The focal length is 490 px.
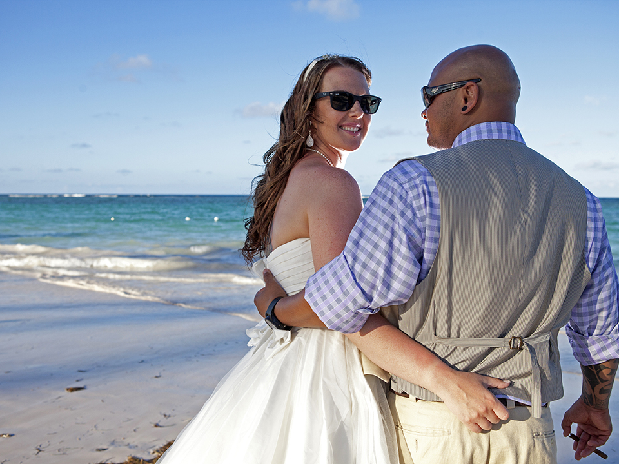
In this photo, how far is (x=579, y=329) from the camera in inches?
68.0

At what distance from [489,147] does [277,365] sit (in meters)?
1.03

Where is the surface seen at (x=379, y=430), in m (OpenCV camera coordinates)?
(0.22, 0.61, 1.52)

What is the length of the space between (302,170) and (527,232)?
90 cm

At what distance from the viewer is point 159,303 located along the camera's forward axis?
778 centimetres

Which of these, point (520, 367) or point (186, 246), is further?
point (186, 246)

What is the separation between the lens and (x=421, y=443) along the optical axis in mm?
1505

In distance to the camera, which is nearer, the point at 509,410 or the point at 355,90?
the point at 509,410

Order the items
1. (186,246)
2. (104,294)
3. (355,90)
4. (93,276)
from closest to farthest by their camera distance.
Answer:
(355,90) < (104,294) < (93,276) < (186,246)

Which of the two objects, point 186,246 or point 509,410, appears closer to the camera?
point 509,410

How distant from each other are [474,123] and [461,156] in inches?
9.6

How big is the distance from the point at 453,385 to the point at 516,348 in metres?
0.22

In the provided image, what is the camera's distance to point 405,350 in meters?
1.45

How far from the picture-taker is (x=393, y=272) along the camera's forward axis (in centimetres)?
134

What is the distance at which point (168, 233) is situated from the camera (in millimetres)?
21312

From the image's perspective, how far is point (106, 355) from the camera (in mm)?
5074

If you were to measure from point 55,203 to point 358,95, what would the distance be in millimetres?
58033

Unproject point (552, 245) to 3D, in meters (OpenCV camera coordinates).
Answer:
(0.67, 0.04, 1.35)

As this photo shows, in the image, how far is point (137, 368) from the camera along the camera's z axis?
185 inches

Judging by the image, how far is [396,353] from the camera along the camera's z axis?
1.47 meters

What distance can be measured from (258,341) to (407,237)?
991 millimetres

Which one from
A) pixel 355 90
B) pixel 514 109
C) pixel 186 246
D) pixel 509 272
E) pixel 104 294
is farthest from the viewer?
pixel 186 246

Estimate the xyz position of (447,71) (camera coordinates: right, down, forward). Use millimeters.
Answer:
(454, -529, 1625)
